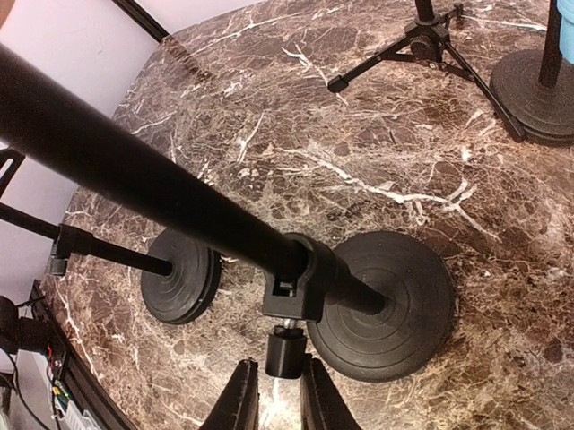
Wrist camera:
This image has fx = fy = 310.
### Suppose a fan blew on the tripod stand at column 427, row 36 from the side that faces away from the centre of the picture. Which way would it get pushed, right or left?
left

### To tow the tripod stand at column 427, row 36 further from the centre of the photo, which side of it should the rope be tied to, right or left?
right

